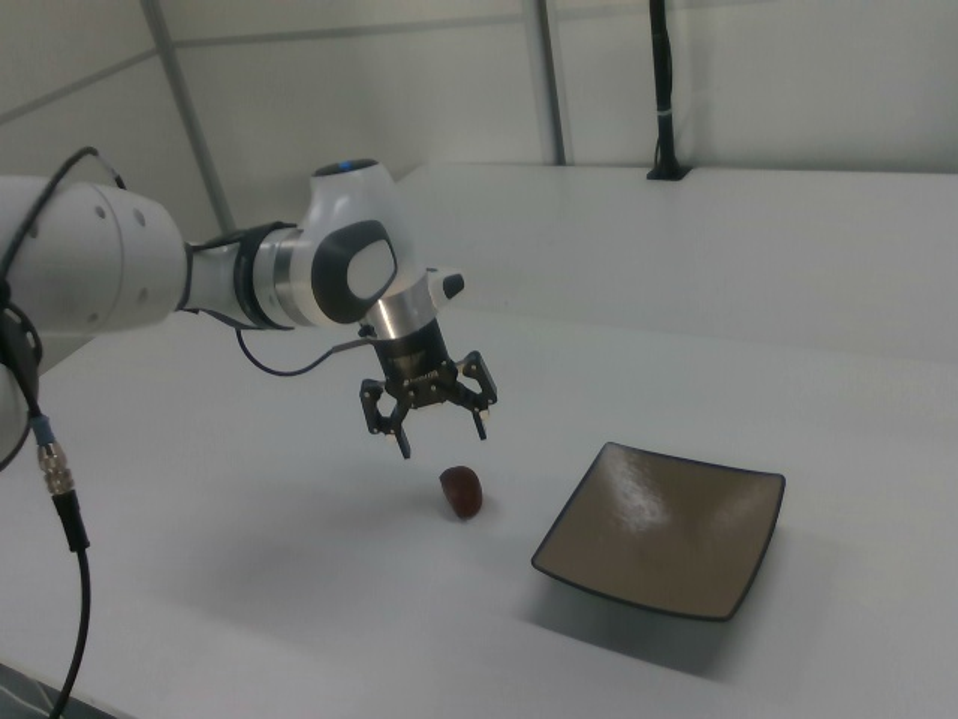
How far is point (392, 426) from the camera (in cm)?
103.1
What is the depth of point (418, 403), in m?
1.018
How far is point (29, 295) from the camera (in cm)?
57.6
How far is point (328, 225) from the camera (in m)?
0.839
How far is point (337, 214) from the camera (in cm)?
84.8
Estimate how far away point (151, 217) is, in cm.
64.9
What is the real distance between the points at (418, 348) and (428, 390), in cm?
6.2
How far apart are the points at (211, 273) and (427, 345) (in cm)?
23.5
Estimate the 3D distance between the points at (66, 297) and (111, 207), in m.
0.074
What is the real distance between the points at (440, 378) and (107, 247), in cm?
45.4
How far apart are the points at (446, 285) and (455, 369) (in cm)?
9.5
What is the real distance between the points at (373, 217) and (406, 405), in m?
0.232
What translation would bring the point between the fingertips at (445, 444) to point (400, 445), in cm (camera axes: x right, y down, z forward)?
-5.1, 0.0, -1.4
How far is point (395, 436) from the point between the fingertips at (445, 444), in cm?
6.0
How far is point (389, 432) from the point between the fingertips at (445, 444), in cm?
6.9
